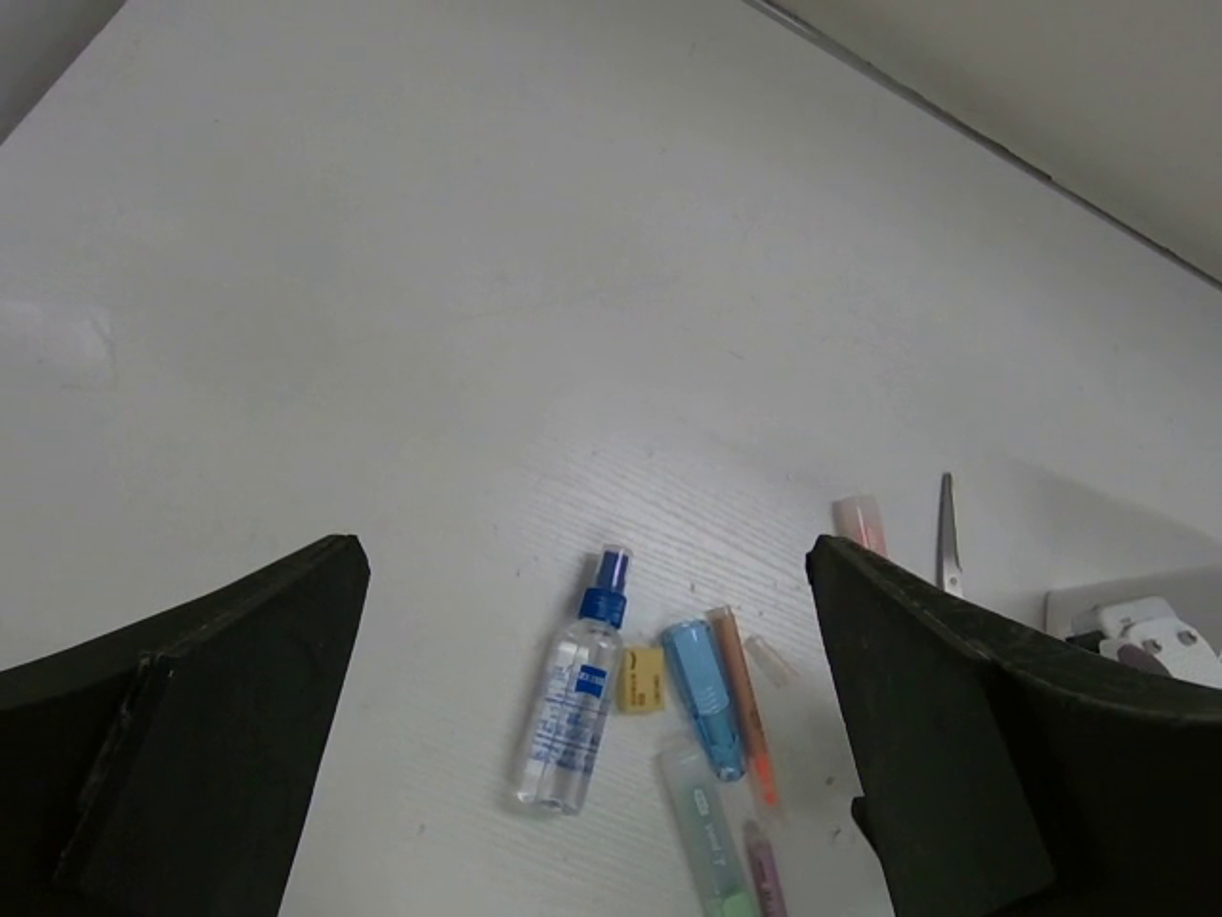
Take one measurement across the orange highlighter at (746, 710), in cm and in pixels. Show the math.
True span ≈ 10.7 cm
Edges: (720, 610), (773, 807)
Span in the image = √((773 - 720)² + (807 - 610)²) = 204 px
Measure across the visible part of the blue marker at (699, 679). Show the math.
True span ≈ 8.5 cm
Edges: (682, 623), (730, 780)
Span in the image = √((730 - 682)² + (780 - 623)²) = 164 px
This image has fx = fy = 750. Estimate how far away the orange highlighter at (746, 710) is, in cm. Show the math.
Distance from the camera = focal length × true span / span in the image = 750 × 10.7 / 204 = 39.3 cm
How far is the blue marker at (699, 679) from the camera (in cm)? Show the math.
Distance from the camera = focal length × true span / span in the image = 750 × 8.5 / 164 = 38.9 cm
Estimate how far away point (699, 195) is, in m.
0.488
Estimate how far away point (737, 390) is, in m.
0.458
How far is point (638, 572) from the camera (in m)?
0.410
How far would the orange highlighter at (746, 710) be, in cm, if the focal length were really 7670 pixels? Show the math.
Distance from the camera = focal length × true span / span in the image = 7670 × 10.7 / 204 = 402.3 cm
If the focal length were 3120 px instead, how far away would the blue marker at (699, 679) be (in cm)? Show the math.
Distance from the camera = focal length × true span / span in the image = 3120 × 8.5 / 164 = 161.7 cm
